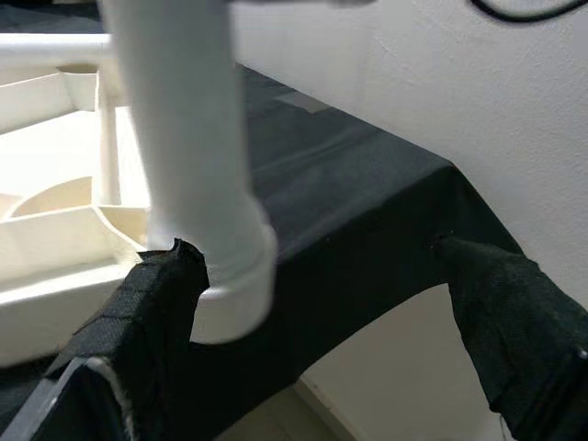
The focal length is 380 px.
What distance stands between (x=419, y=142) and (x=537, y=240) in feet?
0.459

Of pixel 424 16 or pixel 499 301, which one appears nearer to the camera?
pixel 499 301

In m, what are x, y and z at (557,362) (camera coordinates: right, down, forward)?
(0.043, 0.024, 0.061)

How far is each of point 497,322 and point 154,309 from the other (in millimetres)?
69

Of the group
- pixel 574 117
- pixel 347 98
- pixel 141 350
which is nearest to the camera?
pixel 141 350

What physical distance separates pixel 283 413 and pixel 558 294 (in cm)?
85.9

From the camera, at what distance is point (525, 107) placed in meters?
0.297

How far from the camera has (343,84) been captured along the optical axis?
17.05 inches

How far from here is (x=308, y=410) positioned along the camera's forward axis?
0.824m

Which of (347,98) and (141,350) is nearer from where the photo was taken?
(141,350)

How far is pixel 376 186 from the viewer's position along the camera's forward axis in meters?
0.292

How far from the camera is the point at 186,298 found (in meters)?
0.090

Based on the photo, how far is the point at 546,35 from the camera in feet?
0.884

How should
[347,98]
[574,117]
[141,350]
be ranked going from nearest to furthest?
[141,350] → [574,117] → [347,98]

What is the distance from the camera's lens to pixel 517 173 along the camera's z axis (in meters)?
0.316

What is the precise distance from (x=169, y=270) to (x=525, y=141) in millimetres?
320

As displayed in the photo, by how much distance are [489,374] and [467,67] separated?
311 millimetres

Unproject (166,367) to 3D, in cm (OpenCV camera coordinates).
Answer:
(-2.6, 3.0, 7.5)

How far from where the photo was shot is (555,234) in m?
0.311

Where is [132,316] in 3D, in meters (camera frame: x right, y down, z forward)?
(-0.029, 0.017, 0.066)

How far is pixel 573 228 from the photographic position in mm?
300

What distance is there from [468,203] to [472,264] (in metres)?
0.275
